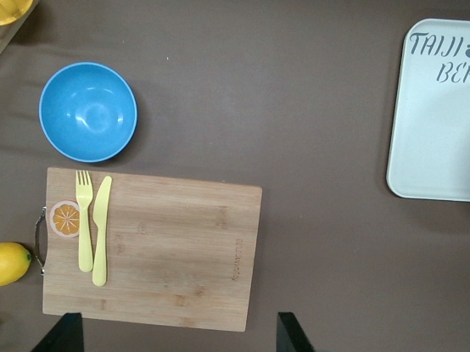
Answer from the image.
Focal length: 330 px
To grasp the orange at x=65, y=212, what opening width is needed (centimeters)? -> 4.4
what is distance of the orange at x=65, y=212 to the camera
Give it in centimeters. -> 49.8
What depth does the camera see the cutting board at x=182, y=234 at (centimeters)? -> 50.9
